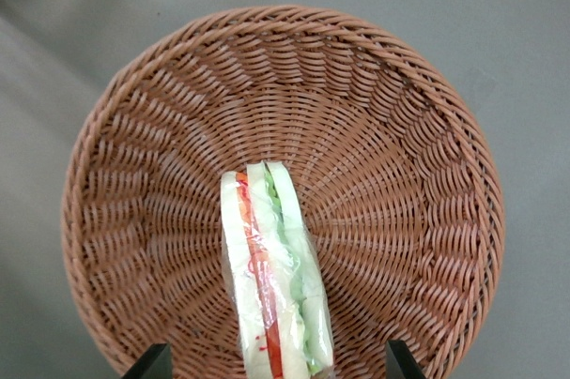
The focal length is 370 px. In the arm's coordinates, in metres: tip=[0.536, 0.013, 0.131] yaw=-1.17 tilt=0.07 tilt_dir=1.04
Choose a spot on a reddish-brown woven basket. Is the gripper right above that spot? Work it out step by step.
Reddish-brown woven basket: pixel (310, 88)
Where the gripper would land: (281, 309)
Offset right in the picture ≈ 0.014 m
Offset up in the picture ≈ 0.133 m
Picture right, in the arm's axes = (cos(yaw), sin(yaw)) = (cos(-1.17), sin(-1.17)) = (0.390, -0.921)
Picture up, in the arm's axes = (-sin(yaw), cos(yaw)) = (0.921, 0.390)
Move = offset right × picture right + offset up × picture up = 0.014 × (0.390, -0.921) + 0.133 × (0.921, 0.390) = (0.128, 0.039) m
Target = tip + move = (0.536, 0.013) + (0.128, 0.039) = (0.664, 0.052) m
Length of the move = √(0.128² + 0.039²) = 0.134 m
Lined up (within 0.02 m)? 0.134 ≥ 0.02, so no
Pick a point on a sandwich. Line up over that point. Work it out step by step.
Sandwich: pixel (286, 344)
Where the gripper would land: (281, 309)
Offset right in the picture ≈ 0.003 m
Offset up in the picture ≈ -0.015 m
Picture right, in the arm's axes = (cos(yaw), sin(yaw)) = (cos(-1.17), sin(-1.17)) = (0.390, -0.921)
Picture up, in the arm's axes = (-sin(yaw), cos(yaw)) = (0.921, 0.390)
Move = offset right × picture right + offset up × picture up = 0.003 × (0.390, -0.921) + (-0.015) × (0.921, 0.390) = (-0.013, -0.009) m
Target = tip + move = (0.536, 0.013) + (-0.013, -0.009) = (0.523, 0.004) m
Length of the move = √((-0.013)² + (-0.009)²) = 0.016 m
Lined up before the move (within 0.02 m)? 0.016 < 0.02, so yes
